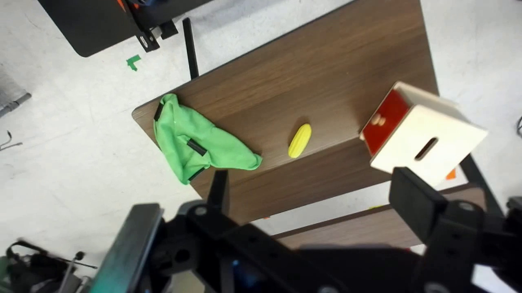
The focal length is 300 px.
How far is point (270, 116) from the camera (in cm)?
64.8
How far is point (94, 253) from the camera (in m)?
2.148
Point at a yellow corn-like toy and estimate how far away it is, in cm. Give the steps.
Location: (300, 141)
Opposite edges: (291, 157), (308, 123)
Apparent size = √((308 − 291)² + (157 − 123)²) = 38 px
Physical size ≈ 8.7 cm
Depth = focal length × physical size / apparent size = 300 × 8.7 / 38 = 68.7 cm
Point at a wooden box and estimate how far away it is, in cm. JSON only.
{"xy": [432, 140], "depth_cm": 51.5}
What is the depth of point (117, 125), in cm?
150.7
